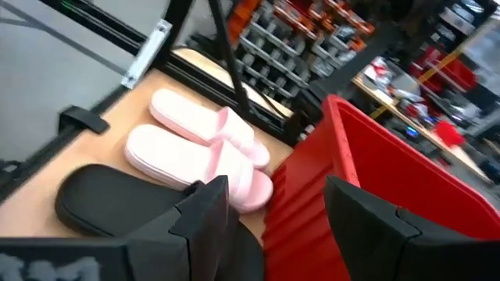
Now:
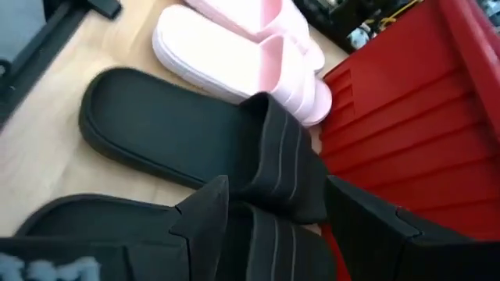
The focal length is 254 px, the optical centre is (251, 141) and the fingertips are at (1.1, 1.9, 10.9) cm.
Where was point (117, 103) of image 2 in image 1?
[84, 188]
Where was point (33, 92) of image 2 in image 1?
[29, 181]
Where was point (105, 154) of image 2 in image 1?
[68, 226]
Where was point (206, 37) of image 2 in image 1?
[165, 144]
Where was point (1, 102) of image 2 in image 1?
[2, 189]
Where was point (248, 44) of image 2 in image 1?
[199, 147]
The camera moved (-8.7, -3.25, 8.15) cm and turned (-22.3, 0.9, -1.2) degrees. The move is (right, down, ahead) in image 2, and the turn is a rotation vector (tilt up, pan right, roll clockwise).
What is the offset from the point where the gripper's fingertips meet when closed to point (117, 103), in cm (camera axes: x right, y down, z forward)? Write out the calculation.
Same point in image 1: (84, 188)
Lens distortion: small
Corrected for the turn = (84, 188) rotated by (22.3, -0.9, 1.2) degrees = (77, 84)
Disparity in x = 77 - 117 = -40 px
Pixels from centre = 77 - 251 = -174 px
Depth = (focal length * move right - pixels from centre * move ahead) / disparity = (254 * (-8.7) - (-174) * 8.15) / (-40) = (-2209.8 - (-1418.1)) / (-40) = -791.7 / (-40) = 19.8 cm
Right of the camera = (x - centre x) * depth / focal length = (117 - 251) * 19.8 / 254 = -10.4 cm
Down from the camera = (y - centre y) * depth / focal length = (103 - 141) * 19.8 / 254 = -3.0 cm
Offset = (right, down, depth) - fingertips = (-10.4, -3.0, 19.8) - (1.1, 1.9, 10.9) = (-11.5, -4.9, 8.9) cm
Would the fingertips close on that exact spot? no
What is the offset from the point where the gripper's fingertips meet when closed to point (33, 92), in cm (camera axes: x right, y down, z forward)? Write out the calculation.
Same point in image 1: (29, 181)
Lens distortion: small
Corrected for the turn = (29, 181) rotated by (22.3, -0.9, 1.2) degrees = (18, 76)
Disparity in y = 76 - 92 = -16 px
Pixels from centre = 76 - 141 = -65 px
Depth = (focal length * move down - pixels from centre * move ahead) / disparity = (254 * (-3.25) - (-65) * 8.15) / (-16) = (-825.5 - (-529.75)) / (-16) = -295.75 / (-16) = 18.5 cm
Right of the camera ~ -16.1 cm
Down from the camera ~ -3.7 cm
Offset = (right, down, depth) - fingertips = (-16.1, -3.7, 18.5) - (1.1, 1.9, 10.9) = (-17.2, -5.6, 7.6) cm
Would the fingertips close on that exact spot? no
